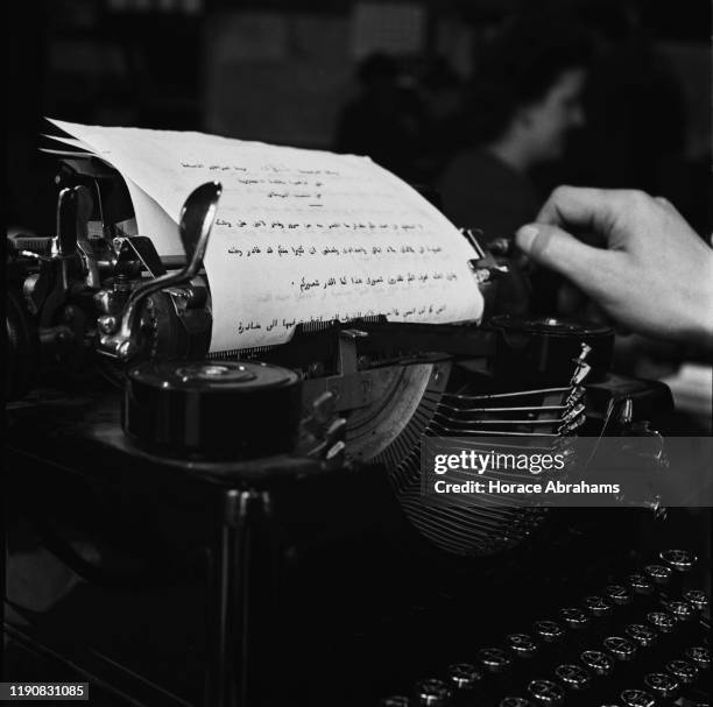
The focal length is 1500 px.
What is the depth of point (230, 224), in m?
0.675
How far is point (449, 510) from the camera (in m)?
0.668
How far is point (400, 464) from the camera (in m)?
0.673
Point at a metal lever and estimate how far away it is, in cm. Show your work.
Pixel: (193, 254)
Endpoints: (112, 354), (221, 186)
Size in the image = √((221 - 112)² + (354 - 186)²) = 200 px
Real size ≈ 7.8 cm
Distance = focal length × real size / size in the image = 1500 × 7.8 / 200 = 58.5 cm
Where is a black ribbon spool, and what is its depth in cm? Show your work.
Pixel: (212, 408)
Endpoints: (124, 405), (298, 412)
Size in the image = √((298 - 124)² + (412 - 405)²) = 174 px
Real size ≈ 6.6 cm
Distance = focal length × real size / size in the image = 1500 × 6.6 / 174 = 56.9 cm
